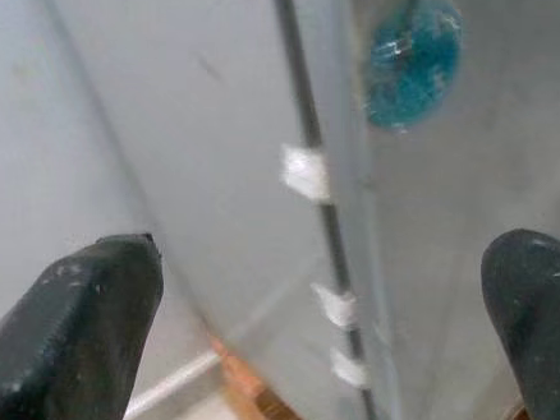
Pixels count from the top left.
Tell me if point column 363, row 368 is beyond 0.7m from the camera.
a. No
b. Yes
a
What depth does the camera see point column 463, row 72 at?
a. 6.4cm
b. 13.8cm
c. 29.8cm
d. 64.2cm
c
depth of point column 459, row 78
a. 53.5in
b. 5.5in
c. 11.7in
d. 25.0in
c
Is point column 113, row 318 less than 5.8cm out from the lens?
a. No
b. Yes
a
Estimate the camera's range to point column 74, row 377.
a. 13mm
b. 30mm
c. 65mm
c
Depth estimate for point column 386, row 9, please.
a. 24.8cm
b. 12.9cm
a
